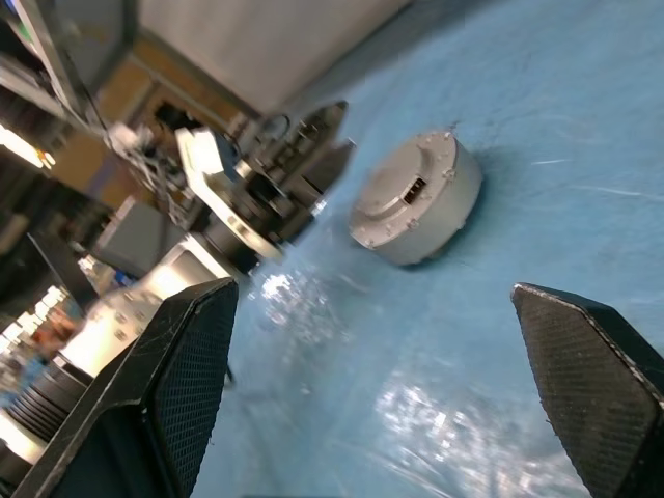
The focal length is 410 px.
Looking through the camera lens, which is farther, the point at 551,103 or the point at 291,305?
the point at 291,305

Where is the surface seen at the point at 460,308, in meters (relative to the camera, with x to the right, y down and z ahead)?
(0.071, 0.031, 0.219)

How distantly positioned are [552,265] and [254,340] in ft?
0.97

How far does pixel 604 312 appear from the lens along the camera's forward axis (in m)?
0.07

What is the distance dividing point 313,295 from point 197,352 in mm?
288

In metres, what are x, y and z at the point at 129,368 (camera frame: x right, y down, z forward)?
(-0.031, 0.019, 0.064)

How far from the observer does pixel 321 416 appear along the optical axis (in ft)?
0.85

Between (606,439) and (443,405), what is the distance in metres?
0.13

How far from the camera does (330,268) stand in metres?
0.37

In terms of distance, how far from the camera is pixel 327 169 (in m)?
0.26

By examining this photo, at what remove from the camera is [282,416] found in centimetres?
29.3

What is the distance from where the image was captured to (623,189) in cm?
18.3

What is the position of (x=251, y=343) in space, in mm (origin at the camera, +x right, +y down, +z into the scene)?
(-78, 93, 411)

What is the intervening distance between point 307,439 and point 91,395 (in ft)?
0.72

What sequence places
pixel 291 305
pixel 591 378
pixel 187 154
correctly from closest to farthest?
pixel 591 378 < pixel 187 154 < pixel 291 305

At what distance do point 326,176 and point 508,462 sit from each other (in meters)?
0.18

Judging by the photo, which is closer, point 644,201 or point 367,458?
point 644,201

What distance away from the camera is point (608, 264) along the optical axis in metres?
0.17

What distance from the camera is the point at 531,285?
3.90 inches

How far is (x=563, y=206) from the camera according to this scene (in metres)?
0.20

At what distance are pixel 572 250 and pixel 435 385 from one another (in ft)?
0.30

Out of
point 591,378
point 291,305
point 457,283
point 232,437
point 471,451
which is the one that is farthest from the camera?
point 291,305
